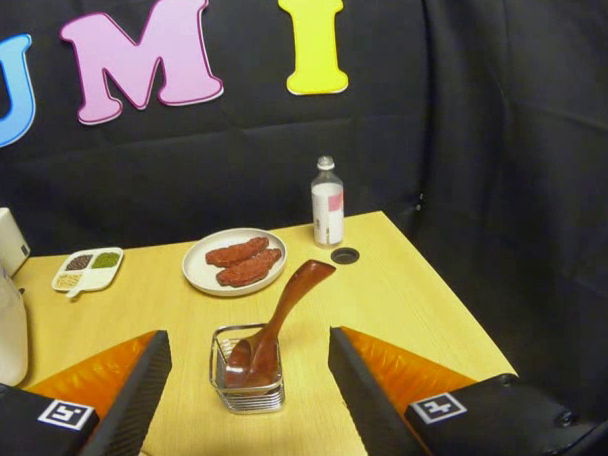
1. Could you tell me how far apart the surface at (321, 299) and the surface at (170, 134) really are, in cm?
I get 51.8 cm.
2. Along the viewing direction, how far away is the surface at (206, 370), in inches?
14.8 in.
